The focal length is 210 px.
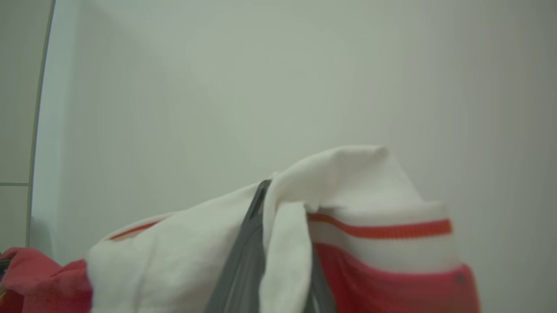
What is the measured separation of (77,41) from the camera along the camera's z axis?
0.561m

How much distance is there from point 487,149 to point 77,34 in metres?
0.999

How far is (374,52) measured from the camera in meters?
0.402

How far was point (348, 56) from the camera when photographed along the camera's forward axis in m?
0.411

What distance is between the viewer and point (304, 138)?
0.439 metres

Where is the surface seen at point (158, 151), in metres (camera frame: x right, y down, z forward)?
(-0.281, -0.011, 0.500)

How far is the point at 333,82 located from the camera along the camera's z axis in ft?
1.365

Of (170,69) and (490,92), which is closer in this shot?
(490,92)

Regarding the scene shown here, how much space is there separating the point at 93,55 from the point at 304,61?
558 mm

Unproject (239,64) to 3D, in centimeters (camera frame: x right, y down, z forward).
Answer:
(-8.1, -19.7, 45.7)

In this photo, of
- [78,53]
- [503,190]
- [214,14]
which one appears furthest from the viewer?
[78,53]

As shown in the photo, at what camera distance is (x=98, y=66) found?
54.0 cm

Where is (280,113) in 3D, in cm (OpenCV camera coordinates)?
(0.7, -8.8, 43.9)

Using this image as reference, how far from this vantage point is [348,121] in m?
0.415

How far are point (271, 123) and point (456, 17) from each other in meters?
0.401

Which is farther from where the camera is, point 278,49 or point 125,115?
point 125,115

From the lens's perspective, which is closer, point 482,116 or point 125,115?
point 482,116

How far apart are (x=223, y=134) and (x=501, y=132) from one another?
0.526 m

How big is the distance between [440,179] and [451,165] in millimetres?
30

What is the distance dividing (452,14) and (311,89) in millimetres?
296

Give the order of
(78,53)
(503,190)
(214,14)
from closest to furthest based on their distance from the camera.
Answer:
(503,190) < (214,14) < (78,53)

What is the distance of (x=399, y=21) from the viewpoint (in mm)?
398

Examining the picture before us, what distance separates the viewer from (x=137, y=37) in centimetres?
51.4
